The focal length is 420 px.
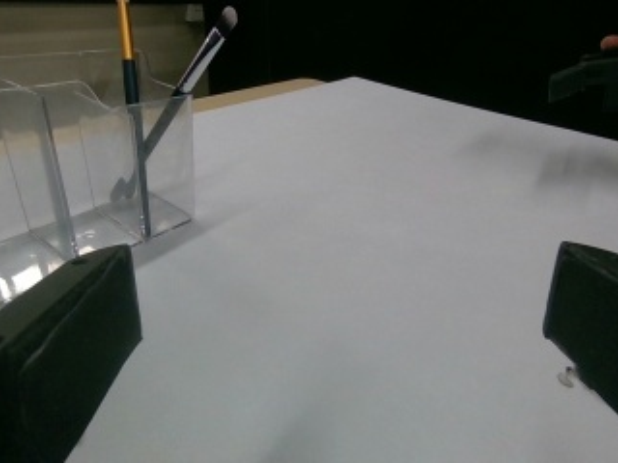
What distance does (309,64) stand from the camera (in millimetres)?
1535

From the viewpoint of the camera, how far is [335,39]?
143.8 centimetres

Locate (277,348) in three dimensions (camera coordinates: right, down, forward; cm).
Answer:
(-1.5, 5.5, 19.8)

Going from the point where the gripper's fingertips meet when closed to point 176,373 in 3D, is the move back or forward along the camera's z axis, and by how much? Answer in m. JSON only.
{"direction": "forward", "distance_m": 0.066}

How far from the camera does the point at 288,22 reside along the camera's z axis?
1.523 m

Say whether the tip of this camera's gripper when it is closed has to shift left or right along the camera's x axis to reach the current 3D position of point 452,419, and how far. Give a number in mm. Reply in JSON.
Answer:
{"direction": "right", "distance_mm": 52}

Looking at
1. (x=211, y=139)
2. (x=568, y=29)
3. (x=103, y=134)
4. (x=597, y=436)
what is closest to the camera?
(x=597, y=436)

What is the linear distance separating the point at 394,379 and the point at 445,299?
0.071 meters

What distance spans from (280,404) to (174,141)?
0.519 ft

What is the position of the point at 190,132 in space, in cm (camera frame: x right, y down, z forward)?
(-7.2, -6.0, 25.0)

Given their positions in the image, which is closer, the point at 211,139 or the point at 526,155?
the point at 211,139

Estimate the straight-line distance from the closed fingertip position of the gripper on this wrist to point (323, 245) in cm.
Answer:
16.4

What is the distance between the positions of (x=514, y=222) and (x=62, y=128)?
0.316 meters

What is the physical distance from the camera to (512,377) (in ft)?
0.655

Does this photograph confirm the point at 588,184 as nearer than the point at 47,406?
No

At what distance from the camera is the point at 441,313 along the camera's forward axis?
0.233 meters

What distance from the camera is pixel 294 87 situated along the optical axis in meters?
0.705

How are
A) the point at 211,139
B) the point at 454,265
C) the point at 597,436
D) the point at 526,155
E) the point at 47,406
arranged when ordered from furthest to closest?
the point at 526,155
the point at 211,139
the point at 454,265
the point at 597,436
the point at 47,406

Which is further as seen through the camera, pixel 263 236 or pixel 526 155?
pixel 526 155

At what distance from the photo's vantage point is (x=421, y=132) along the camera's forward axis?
1.651 feet

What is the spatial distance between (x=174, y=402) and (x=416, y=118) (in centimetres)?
48.3

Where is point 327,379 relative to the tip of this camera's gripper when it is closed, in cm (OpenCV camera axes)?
(0.0, 5.9, 7.3)

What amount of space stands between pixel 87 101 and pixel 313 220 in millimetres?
163

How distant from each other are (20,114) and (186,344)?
0.122m

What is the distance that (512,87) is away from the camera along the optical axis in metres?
1.141

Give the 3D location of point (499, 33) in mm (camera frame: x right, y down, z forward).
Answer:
(505, -527, 1116)

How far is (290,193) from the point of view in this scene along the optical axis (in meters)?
0.334
